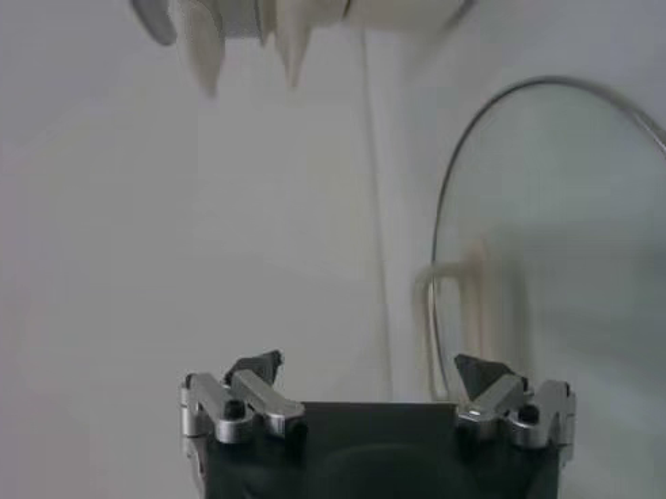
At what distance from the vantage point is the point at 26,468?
1.937 feet

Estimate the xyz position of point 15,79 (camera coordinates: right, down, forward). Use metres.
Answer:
(-0.405, -0.217, 0.583)

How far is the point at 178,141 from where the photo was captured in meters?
0.607

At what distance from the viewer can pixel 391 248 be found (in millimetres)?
570

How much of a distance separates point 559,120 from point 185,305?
0.514m

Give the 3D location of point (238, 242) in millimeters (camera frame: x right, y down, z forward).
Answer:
(-128, -10, 612)

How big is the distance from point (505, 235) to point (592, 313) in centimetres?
8.5

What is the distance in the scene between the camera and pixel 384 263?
606mm

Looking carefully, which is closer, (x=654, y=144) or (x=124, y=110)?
(x=654, y=144)

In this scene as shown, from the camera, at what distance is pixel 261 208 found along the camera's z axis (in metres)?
0.614

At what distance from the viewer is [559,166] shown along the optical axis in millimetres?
231

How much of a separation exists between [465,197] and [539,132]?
99 mm

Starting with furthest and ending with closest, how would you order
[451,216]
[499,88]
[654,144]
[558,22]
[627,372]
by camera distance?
[451,216]
[499,88]
[558,22]
[627,372]
[654,144]

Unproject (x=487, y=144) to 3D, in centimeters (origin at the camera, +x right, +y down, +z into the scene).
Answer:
(10.6, -7.2, 30.0)

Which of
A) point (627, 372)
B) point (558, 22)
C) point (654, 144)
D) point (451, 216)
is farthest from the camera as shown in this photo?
point (451, 216)

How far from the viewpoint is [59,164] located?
1.949 ft

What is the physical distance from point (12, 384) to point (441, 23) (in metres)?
0.656

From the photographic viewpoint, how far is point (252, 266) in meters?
0.613

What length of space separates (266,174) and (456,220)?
328 millimetres

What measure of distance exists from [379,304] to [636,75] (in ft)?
1.540

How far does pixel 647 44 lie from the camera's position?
0.173 meters

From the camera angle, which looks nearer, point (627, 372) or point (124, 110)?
point (627, 372)

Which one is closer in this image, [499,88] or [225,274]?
[499,88]
